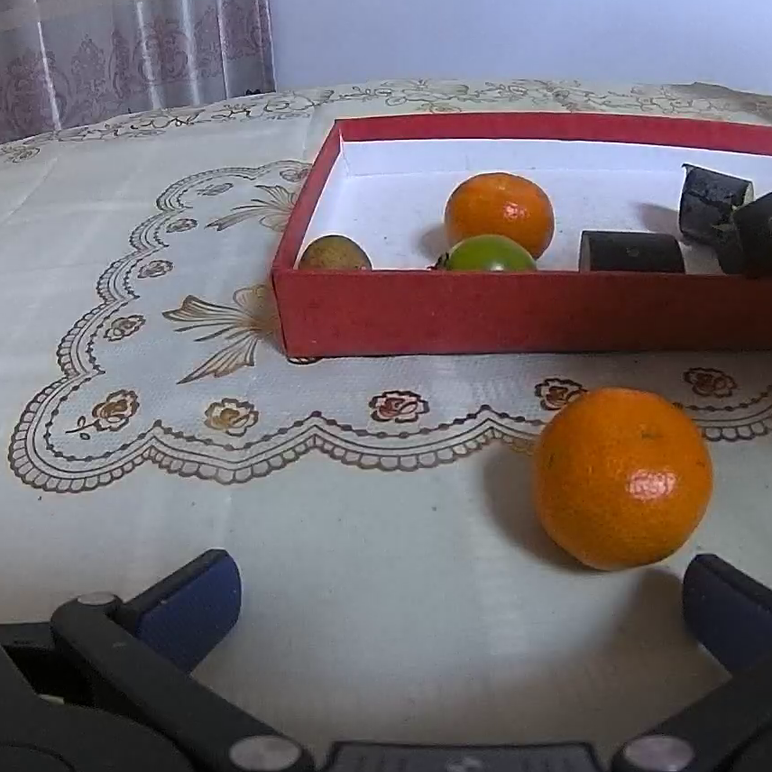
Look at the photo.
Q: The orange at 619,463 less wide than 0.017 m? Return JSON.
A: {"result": false}
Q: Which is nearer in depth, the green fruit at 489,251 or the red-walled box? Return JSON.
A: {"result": "green fruit"}
